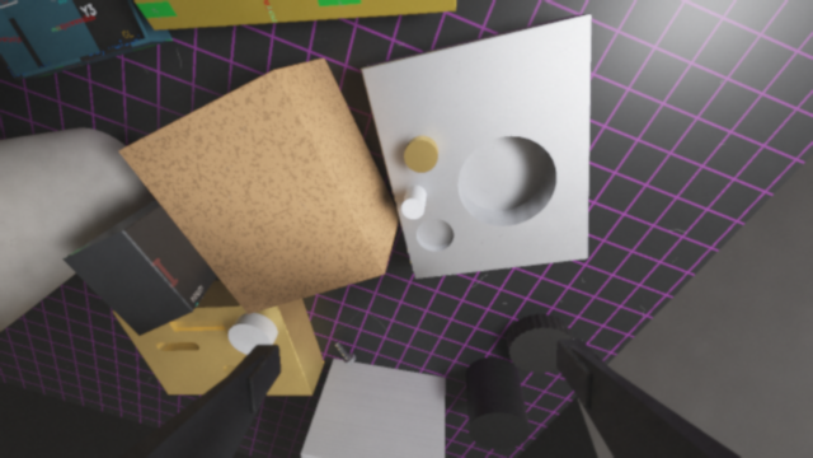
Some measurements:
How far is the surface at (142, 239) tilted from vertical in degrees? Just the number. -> 14
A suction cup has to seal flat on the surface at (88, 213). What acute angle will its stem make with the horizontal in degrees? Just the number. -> 5
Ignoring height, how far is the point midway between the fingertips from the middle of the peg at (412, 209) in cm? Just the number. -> 3.5
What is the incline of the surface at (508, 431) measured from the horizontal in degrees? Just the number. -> 0
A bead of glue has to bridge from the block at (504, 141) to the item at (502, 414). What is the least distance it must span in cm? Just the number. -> 9.7
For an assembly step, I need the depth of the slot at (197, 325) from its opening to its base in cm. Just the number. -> 0.3
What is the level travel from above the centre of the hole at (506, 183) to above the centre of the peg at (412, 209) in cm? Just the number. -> 4.7
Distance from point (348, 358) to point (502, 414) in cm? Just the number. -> 12.0
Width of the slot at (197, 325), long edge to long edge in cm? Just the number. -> 0.9
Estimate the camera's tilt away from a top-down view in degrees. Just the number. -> 30
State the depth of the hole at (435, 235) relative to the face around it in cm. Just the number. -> 0.5
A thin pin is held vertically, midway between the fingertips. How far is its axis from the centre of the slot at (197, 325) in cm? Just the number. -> 16.9
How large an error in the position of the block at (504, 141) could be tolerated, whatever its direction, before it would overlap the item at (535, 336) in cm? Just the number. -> 5.8
